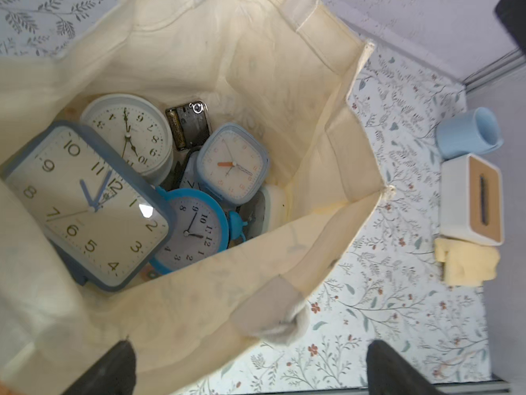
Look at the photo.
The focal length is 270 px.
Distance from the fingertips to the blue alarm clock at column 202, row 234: 24 cm.
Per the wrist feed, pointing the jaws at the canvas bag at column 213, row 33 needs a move up.
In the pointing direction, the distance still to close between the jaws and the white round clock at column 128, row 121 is 24 cm.
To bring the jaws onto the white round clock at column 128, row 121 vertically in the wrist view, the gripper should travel 3 cm up.
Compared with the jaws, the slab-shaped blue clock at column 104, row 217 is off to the left.
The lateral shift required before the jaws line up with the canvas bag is 4 cm left.
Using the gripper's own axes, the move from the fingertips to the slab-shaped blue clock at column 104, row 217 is 14 cm left, 4 cm down and 16 cm forward.
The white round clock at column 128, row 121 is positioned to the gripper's left.
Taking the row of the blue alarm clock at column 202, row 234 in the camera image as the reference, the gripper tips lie below it.
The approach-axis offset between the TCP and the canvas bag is 26 cm.
